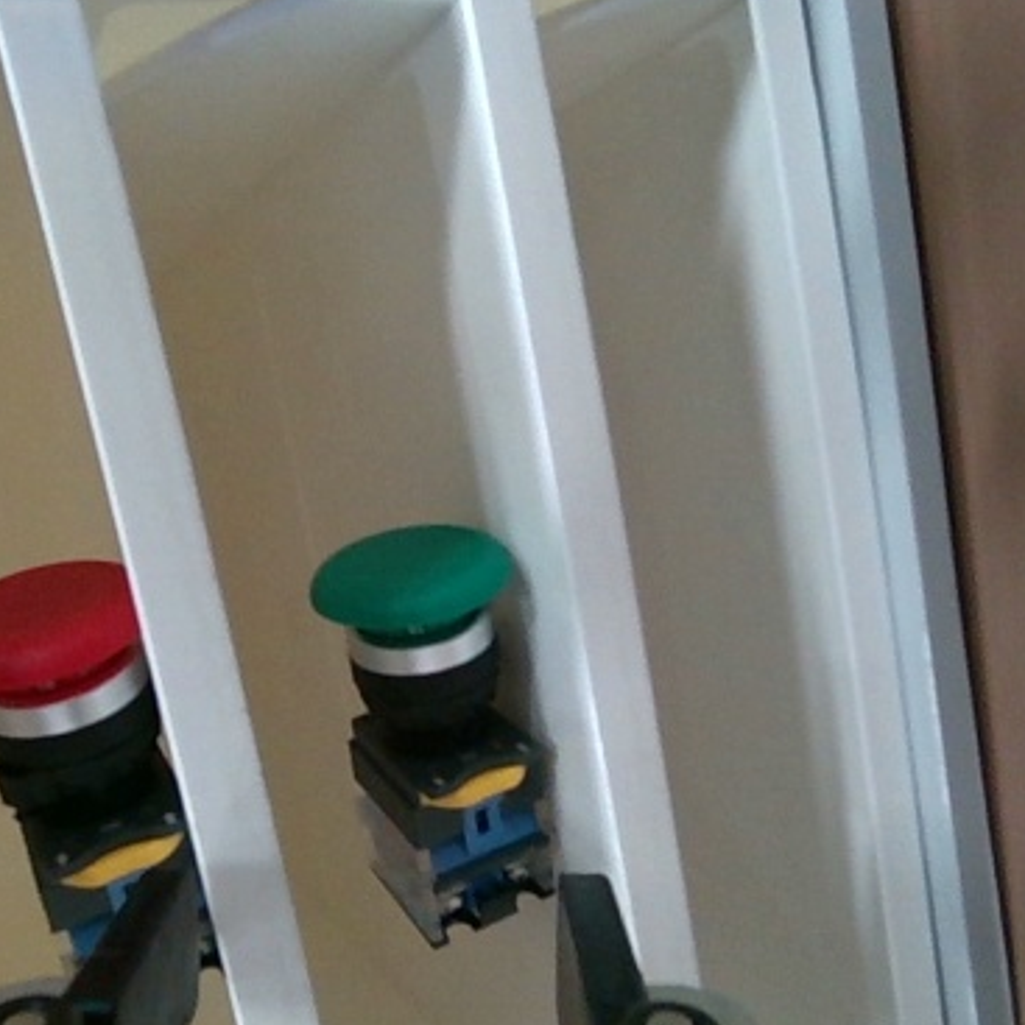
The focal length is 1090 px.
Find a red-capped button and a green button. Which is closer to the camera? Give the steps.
Red-capped button: pixel (48, 629), depth ~ 17.0 cm
Green button: pixel (409, 585), depth ~ 20.1 cm
Comparison: 17.0 < 20.1
Closer to the camera: red-capped button
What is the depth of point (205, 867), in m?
0.161
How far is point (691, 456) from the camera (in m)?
0.253
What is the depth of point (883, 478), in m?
0.217
